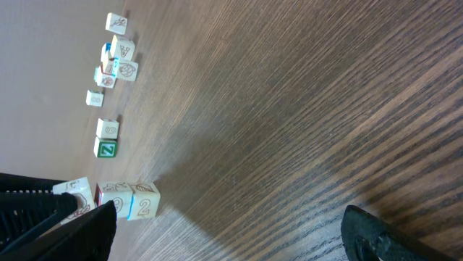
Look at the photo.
Question: how much do we shift the wrist sideways to center the fingers on the cube at (147, 196)
(A) right 4 inches
(B) left 4 inches
Answer: (B)

Question: The cube at (147, 196) — how far ahead of the fingertips along the approach axis?
(A) 5 inches
(B) 3 inches
(C) 2 inches
(D) 1 inch
Answer: (A)

